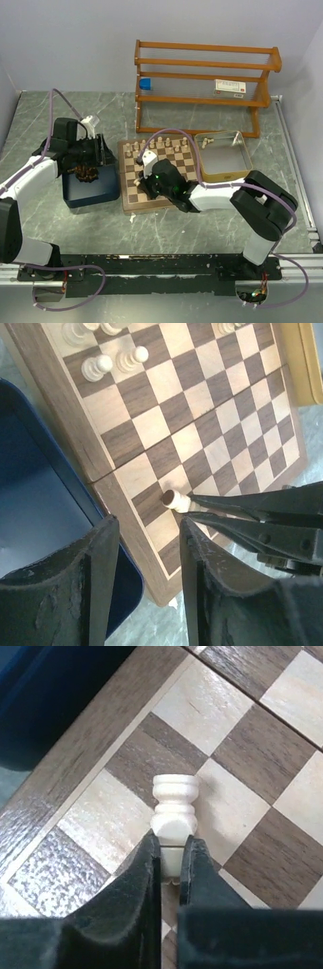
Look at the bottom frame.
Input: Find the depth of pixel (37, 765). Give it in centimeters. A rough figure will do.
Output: 19 cm
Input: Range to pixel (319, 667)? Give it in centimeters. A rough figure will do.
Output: 16 cm
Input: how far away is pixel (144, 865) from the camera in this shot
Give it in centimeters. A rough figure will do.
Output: 11 cm
